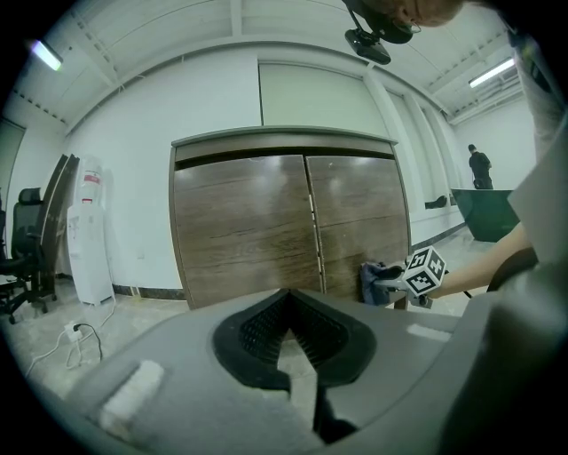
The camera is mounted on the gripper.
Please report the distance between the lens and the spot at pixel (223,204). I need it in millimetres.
Somewhere near 310 mm.
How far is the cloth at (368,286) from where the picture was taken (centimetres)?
Depth: 33.6 cm.
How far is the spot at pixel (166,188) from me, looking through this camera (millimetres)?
Close to 753 mm.
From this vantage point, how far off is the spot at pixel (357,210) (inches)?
Depth: 14.2 in.
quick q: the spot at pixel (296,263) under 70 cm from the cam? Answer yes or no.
yes
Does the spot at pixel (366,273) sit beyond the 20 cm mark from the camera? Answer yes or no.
yes
